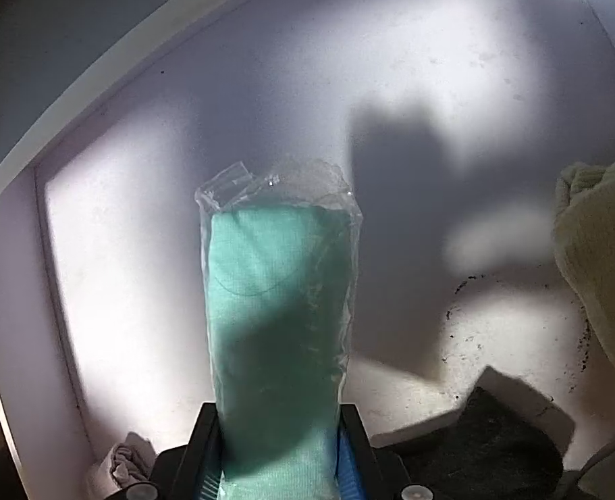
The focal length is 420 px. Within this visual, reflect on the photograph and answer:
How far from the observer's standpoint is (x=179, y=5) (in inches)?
4.32

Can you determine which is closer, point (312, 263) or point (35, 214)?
point (312, 263)

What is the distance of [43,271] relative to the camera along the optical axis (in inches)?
12.32

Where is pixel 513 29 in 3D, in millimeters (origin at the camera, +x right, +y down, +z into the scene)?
(85, -92, 139)

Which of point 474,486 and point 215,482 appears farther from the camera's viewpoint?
point 474,486

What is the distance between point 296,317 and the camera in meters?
0.100

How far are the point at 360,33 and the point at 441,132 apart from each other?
0.192 feet

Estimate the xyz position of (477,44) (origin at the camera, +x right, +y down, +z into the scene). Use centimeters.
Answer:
(7.1, -8.6, 14.7)

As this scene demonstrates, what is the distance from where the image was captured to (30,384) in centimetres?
27.8

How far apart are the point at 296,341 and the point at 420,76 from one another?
0.123 metres

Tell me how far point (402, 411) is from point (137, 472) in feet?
0.696

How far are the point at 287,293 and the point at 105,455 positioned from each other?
29.8 centimetres

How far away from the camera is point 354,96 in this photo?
6.88 inches

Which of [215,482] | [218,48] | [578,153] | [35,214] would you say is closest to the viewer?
[215,482]

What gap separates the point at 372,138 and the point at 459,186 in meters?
0.042

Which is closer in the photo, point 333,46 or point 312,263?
point 312,263

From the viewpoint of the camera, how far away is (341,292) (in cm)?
10.3

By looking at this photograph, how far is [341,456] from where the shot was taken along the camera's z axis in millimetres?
103

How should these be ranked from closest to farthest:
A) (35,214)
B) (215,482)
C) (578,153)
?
(215,482)
(578,153)
(35,214)

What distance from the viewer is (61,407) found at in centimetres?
29.7

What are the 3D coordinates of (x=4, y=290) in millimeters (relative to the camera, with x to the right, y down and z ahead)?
(-250, 26, 279)

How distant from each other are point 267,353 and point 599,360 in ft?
0.439

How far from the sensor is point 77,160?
274 millimetres
